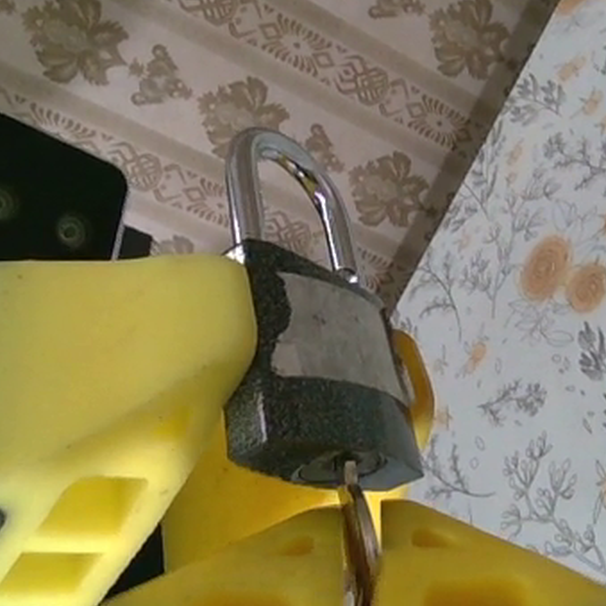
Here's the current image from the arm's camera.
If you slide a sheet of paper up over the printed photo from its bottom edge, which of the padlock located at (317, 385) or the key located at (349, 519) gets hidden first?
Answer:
the key
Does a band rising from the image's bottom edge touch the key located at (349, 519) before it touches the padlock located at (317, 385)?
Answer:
yes
